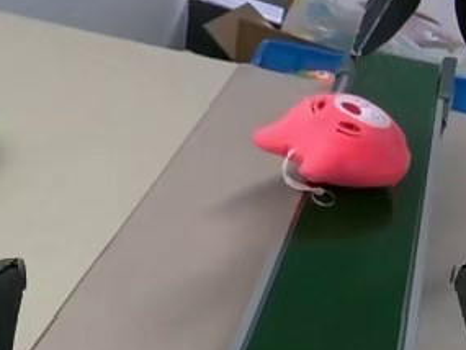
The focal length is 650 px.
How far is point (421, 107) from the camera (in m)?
0.541
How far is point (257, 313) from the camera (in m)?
0.344
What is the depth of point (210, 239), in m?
0.499
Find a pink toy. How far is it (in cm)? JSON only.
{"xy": [340, 143], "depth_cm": 40.5}
